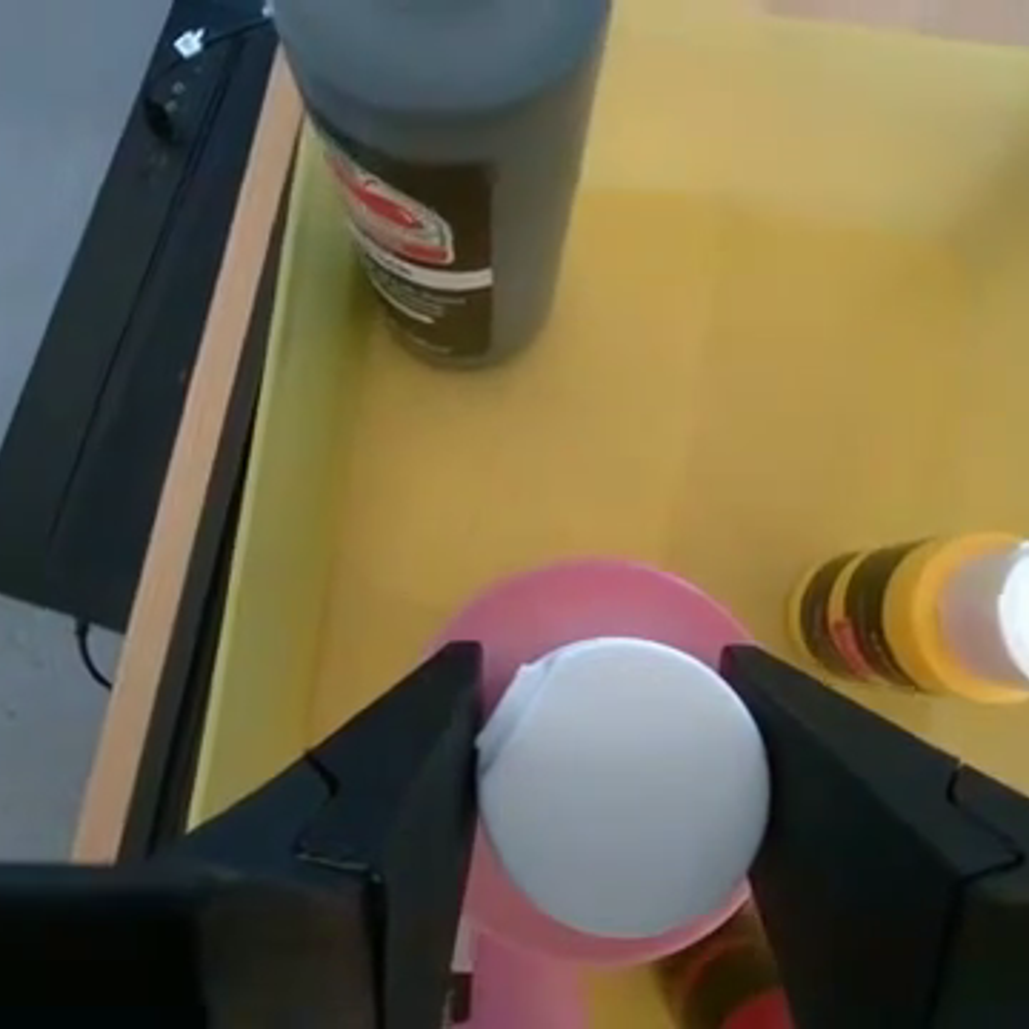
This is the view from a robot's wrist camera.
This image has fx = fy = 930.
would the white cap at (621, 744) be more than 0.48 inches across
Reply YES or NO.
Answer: YES
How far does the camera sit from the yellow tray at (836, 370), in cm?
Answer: The yellow tray at (836, 370) sits about 25.1 centimetres away.
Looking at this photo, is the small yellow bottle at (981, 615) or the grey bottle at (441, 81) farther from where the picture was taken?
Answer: The small yellow bottle sits farther back.
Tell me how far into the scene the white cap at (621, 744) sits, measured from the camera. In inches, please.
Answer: It's about 3.4 inches away.
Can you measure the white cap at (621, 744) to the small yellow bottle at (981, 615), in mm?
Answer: My estimate is 93 millimetres.
